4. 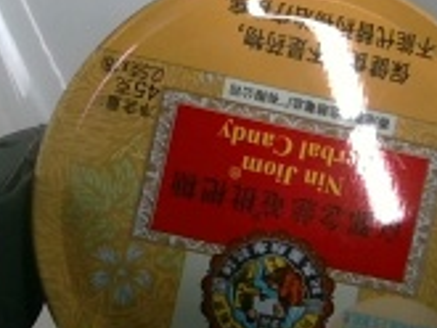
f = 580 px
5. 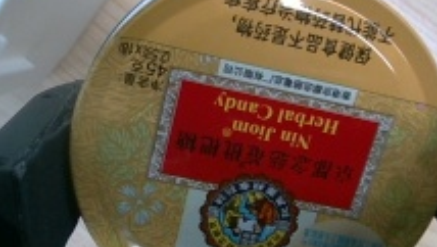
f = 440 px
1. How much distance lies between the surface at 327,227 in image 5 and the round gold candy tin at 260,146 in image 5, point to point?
0.8 inches
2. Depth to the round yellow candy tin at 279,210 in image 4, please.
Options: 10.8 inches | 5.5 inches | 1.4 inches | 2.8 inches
2.8 inches
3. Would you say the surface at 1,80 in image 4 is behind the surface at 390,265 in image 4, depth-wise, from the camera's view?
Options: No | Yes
Yes
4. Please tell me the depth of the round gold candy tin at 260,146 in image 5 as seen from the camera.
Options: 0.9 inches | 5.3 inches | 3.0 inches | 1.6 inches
3.0 inches
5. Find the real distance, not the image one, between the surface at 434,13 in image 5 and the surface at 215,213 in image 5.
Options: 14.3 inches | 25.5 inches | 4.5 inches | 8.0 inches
8.0 inches
